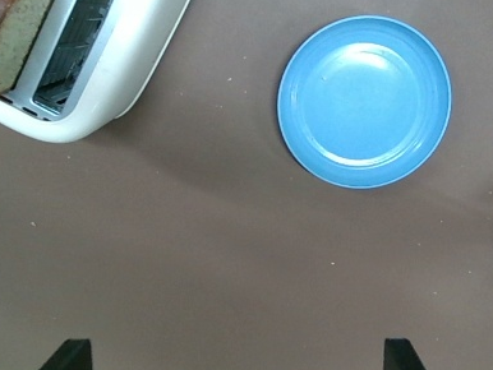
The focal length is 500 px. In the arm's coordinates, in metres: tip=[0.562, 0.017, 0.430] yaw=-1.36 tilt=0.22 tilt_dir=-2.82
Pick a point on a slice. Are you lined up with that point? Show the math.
Slice: pixel (13, 3)
Where the gripper would land: (252, 101)
Error right in the picture ≈ -0.154 m
Error up in the picture ≈ 0.114 m
Picture right, in the arm's axes = (cos(yaw), sin(yaw)) = (cos(-1.36), sin(-1.36)) = (0.209, -0.978)
Picture up, in the arm's axes = (-sin(yaw), cos(yaw)) = (0.978, 0.209)
Move = error right * picture right + error up * picture up = -0.154 * (0.209, -0.978) + 0.114 * (0.978, 0.209) = (0.079, 0.174) m
Target = tip + move = (0.562, 0.017) + (0.079, 0.174) = (0.641, 0.191) m
Distance to move = sqrt(0.079^2 + 0.174^2) = 0.191 m
Lined up (within 0.02 m)? 0.191 >= 0.02, so no
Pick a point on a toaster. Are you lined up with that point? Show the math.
Toaster: pixel (120, 3)
Where the gripper would land: (252, 101)
Error right in the picture ≈ -0.100 m
Error up in the picture ≈ 0.112 m
Picture right, in the arm's axes = (cos(yaw), sin(yaw)) = (cos(-1.36), sin(-1.36)) = (0.209, -0.978)
Picture up, in the arm's axes = (-sin(yaw), cos(yaw)) = (0.978, 0.209)
Move = error right * picture right + error up * picture up = -0.100 * (0.209, -0.978) + 0.112 * (0.978, 0.209) = (0.089, 0.121) m
Target = tip + move = (0.562, 0.017) + (0.089, 0.121) = (0.651, 0.138) m
Distance to move = sqrt(0.089^2 + 0.121^2) = 0.150 m
Lined up (within 0.02 m)? 0.150 >= 0.02, so no
